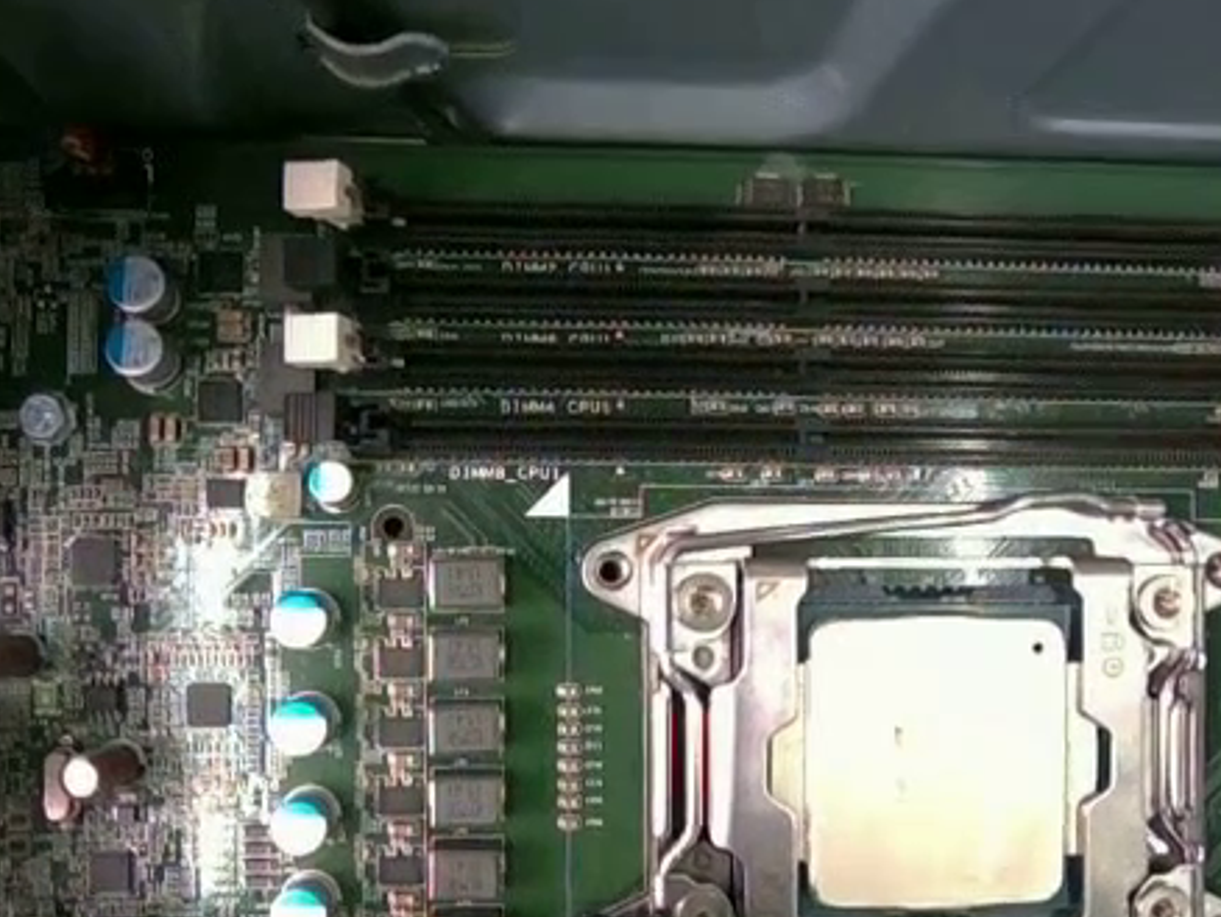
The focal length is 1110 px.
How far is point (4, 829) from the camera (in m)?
0.161
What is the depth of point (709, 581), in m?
0.161
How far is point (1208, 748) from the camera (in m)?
0.172
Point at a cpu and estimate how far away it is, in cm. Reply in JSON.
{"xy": [938, 751], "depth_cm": 16.1}
